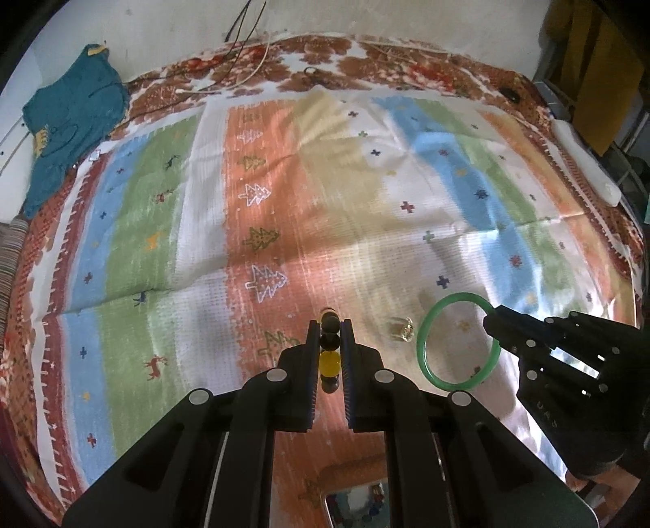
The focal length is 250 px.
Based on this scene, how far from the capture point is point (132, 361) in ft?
0.639

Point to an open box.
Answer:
(357,504)

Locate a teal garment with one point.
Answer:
(68, 122)

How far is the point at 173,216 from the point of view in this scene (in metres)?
0.281

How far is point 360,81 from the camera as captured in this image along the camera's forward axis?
0.503m

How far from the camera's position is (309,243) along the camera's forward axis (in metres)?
0.272

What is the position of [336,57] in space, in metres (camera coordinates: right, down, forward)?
(0.021, -0.601, 0.527)

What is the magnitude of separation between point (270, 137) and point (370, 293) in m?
0.297

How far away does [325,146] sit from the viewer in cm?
35.9

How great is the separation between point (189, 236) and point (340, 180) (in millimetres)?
210

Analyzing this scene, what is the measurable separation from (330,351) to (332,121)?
1.329ft

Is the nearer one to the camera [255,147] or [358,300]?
[358,300]

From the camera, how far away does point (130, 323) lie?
0.684ft

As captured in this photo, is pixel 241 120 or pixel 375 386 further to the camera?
pixel 241 120

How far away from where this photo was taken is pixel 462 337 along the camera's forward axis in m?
0.237

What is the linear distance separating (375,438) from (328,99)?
545mm

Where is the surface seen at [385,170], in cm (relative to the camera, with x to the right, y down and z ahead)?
(8.1, -14.2, 33.9)

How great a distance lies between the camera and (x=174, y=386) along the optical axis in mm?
192

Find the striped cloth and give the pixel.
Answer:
[284,182]

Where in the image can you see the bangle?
(421, 344)

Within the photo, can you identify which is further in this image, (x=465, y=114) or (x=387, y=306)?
(x=465, y=114)
